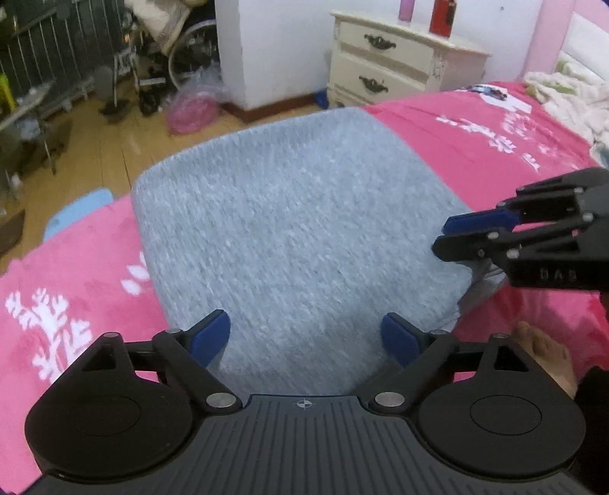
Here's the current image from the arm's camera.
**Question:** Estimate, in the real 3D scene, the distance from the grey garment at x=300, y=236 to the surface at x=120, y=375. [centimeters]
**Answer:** About 13.0 centimeters.

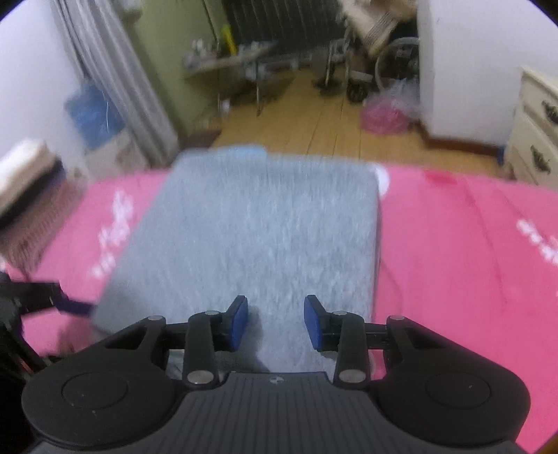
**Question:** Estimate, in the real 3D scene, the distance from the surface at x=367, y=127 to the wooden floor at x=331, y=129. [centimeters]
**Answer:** About 20.8 centimeters.

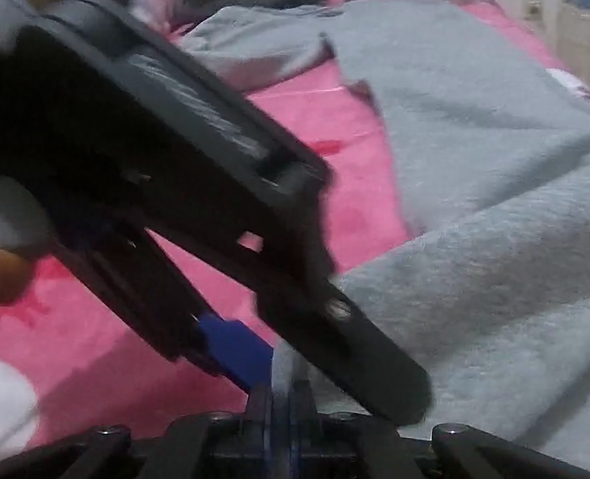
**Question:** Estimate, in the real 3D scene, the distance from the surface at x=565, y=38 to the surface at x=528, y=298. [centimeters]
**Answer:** About 185.6 centimeters.

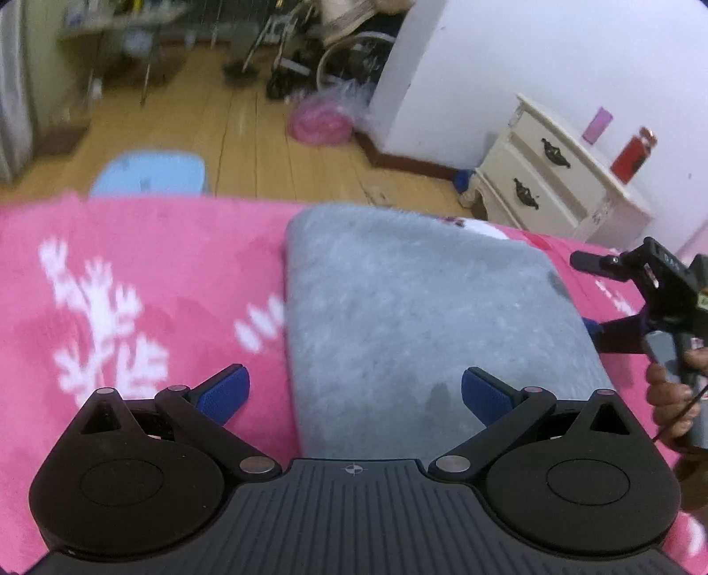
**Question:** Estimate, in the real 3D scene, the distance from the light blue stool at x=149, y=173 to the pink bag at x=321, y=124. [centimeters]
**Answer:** About 83.4 centimeters.

